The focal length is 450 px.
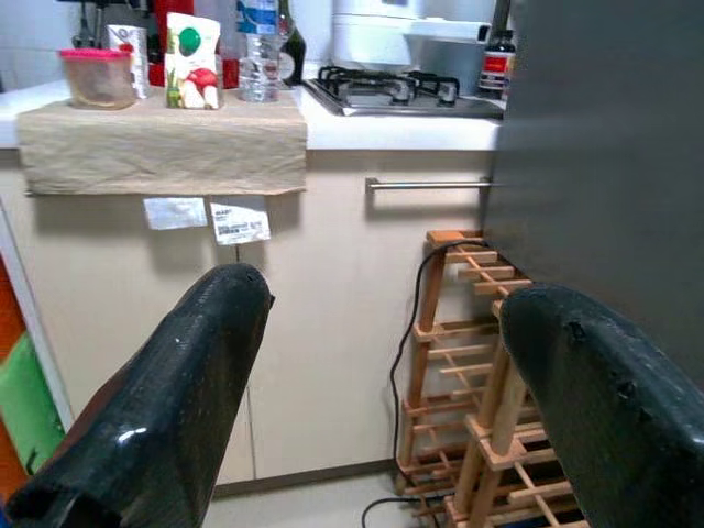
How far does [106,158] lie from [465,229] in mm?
495

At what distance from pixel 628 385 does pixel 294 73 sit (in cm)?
93.7

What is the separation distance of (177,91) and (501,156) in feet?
1.422

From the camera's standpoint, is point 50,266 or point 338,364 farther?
point 338,364

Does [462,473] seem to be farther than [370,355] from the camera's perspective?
No

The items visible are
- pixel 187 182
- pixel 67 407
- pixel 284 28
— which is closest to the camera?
pixel 187 182

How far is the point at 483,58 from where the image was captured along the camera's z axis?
2.912 feet

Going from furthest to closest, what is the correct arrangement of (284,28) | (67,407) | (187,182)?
(284,28) → (67,407) → (187,182)

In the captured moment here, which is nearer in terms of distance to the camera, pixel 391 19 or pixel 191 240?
pixel 191 240

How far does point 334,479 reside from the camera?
36.17 inches

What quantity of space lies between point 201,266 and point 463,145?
15.80 inches

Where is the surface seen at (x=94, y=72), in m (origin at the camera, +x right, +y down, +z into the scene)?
(-0.304, -0.220, 0.527)

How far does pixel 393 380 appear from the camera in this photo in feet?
2.516

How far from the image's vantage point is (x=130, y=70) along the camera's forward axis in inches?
22.46

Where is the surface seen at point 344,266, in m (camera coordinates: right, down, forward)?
(-0.006, 0.015, 0.666)

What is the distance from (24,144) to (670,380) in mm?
604

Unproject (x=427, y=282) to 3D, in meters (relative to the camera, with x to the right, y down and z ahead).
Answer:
(0.123, 0.040, 0.696)

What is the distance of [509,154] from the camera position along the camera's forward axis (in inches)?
22.60

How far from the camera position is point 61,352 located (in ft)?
2.091

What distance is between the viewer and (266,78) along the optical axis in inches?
26.20

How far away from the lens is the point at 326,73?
861 millimetres

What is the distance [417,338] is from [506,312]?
0.641m

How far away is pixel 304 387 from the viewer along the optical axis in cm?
76.2
